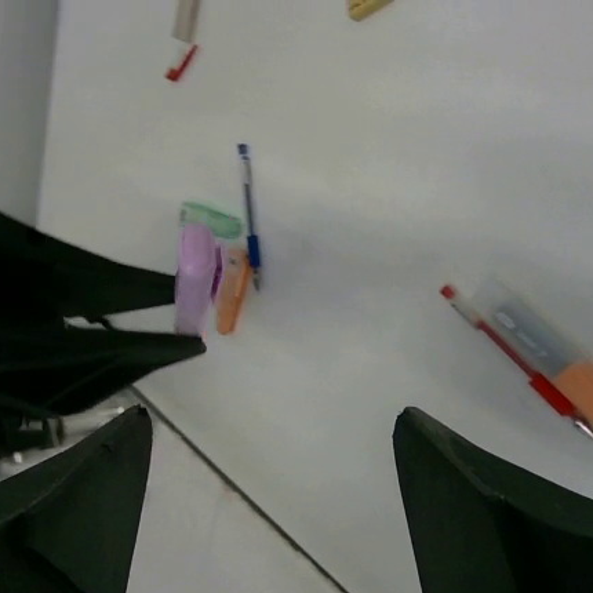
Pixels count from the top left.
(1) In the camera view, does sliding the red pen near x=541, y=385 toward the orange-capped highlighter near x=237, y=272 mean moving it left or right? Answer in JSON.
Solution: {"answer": "left"}
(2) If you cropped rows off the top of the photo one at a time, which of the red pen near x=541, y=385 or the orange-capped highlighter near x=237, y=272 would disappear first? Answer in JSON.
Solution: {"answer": "the orange-capped highlighter"}
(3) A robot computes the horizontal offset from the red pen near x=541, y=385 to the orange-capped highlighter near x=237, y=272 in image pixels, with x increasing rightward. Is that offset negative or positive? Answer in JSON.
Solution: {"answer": "negative"}
